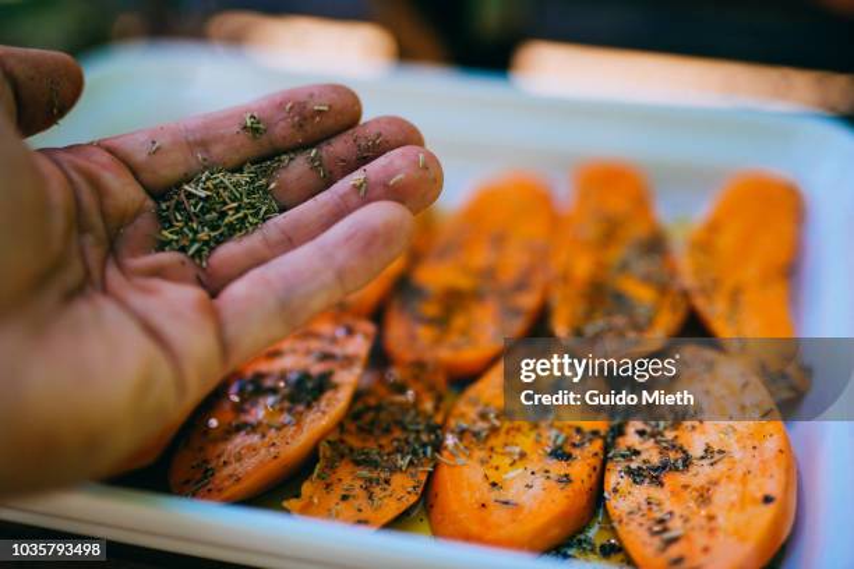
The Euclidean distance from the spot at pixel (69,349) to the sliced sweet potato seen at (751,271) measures 0.283 meters.
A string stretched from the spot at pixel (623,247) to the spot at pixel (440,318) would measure 0.090 meters.
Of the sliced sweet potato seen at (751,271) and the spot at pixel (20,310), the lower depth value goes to the spot at pixel (20,310).
